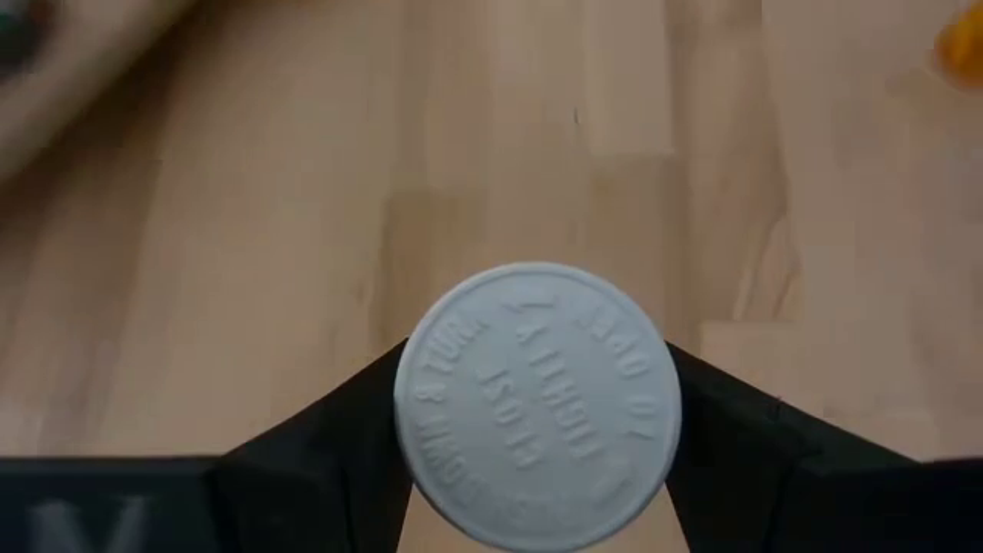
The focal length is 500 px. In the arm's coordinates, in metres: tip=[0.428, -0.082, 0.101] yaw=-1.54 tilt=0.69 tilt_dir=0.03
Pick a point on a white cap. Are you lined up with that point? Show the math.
White cap: pixel (541, 413)
Spot straight below the gripper: (541, 367)
Gap right in the image ≈ -0.003 m
Gap up in the image ≈ -0.013 m
Image right, in the arm's axes = (cos(yaw), sin(yaw)) = (cos(-1.54), sin(-1.54)) = (0.031, -1.000)
Image up, in the arm's axes = (-sin(yaw), cos(yaw)) = (1.000, 0.031)
Move = gap right × image right + gap up × image up = -0.003 × (0.031, -1.000) + (-0.013) × (1.000, 0.031) = (-0.013, 0.003) m
New position = tip + move = (0.428, -0.082) + (-0.013, 0.003) = (0.415, -0.079) m
Length of the move = √((-0.013)² + 0.003²) = 0.013 m
Lined up (within 0.02 m)? 0.013 < 0.02, so yes
